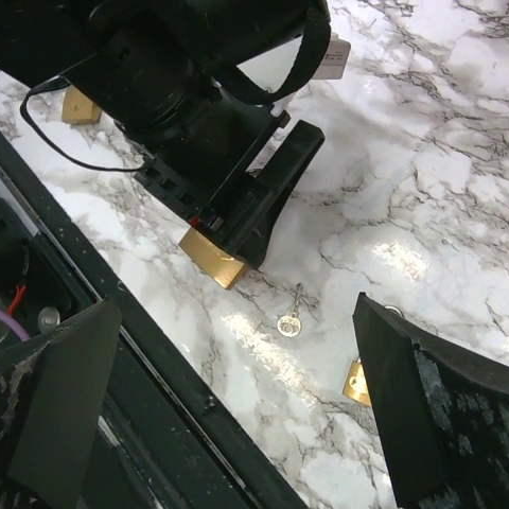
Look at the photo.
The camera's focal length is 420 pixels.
Question: Given the gripper's current pointing direction, how far ahead of the fingertips is the key @ (287, 323)?
Answer: 3.8 in

Question: How long is a straight line from the fingertips to the brass padlock @ (356, 391)?
Answer: 7.4 in

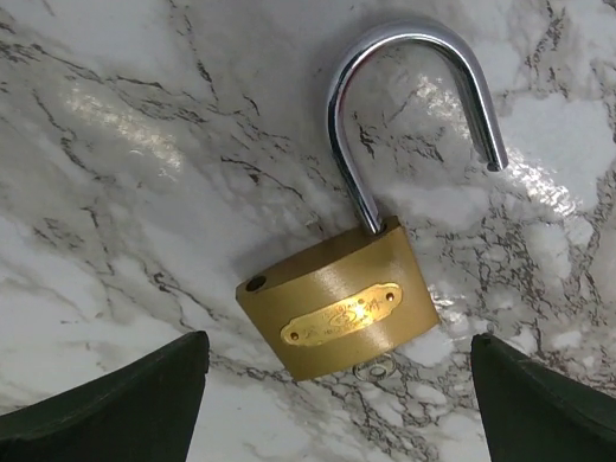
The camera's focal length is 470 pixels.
Question: Given the gripper's current pointing direction, how far ahead of the fingertips is the shackle?
Answer: 2.6 in

Question: How long is a straight line from the fingertips to the brass padlock?
Answer: 1.0 in

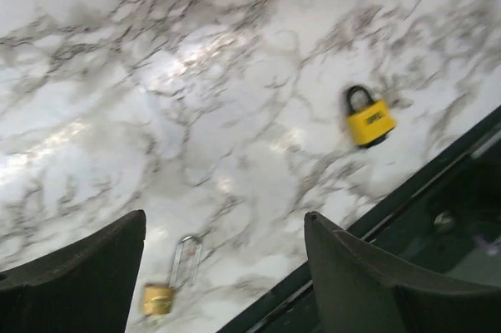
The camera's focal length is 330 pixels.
Question: Given the gripper's current pointing direction, how far ahead of the fingertips is the yellow padlock @ (370, 123)?
Answer: 7.7 in

Question: How long is a straight line from the fingertips to the brass padlock @ (159, 297)?
Answer: 7.9 in

